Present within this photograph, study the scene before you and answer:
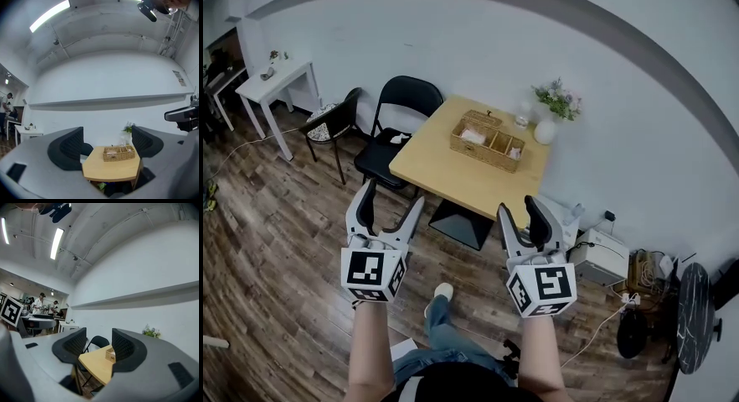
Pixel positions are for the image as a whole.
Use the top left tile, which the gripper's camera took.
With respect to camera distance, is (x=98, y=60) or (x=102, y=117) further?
(x=98, y=60)

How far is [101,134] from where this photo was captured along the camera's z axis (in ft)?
2.767

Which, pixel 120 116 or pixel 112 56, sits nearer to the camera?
pixel 120 116

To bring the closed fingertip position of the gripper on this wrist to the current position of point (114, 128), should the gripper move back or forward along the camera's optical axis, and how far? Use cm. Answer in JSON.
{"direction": "forward", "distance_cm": 72.6}

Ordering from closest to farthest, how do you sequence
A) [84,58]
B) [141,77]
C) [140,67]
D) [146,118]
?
[146,118], [141,77], [140,67], [84,58]

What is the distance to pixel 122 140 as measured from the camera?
66.2 cm

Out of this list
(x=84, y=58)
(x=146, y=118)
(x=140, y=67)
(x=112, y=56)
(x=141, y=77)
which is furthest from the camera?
(x=84, y=58)

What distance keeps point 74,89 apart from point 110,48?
160.2 centimetres

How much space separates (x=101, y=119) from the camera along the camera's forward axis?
3.075 ft

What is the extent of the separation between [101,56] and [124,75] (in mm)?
938

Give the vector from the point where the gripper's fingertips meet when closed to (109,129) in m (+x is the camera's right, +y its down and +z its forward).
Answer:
(0.128, 0.420, 0.738)

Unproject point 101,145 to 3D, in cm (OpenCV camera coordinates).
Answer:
(1.4, 70.4, 77.4)

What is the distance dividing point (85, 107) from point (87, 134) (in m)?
0.473

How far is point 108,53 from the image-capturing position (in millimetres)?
1401

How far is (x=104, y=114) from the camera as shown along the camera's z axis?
95.5 centimetres

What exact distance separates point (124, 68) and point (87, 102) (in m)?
1.002

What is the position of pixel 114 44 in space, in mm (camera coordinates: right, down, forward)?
(383, -1604, 1297)

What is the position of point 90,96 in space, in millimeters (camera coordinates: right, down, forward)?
(-142, -53, 949)

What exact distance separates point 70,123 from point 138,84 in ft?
4.637

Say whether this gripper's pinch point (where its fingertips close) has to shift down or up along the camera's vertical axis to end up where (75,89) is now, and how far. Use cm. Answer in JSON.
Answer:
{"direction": "up", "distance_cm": 23.7}

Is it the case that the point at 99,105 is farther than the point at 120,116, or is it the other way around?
the point at 99,105

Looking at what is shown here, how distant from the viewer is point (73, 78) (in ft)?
4.000

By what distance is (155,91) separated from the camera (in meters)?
0.740

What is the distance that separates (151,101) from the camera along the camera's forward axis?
0.847 m

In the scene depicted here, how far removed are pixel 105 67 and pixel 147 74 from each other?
0.906 m

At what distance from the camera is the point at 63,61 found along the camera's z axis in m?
1.754

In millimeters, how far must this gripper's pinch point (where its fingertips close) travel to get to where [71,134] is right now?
76
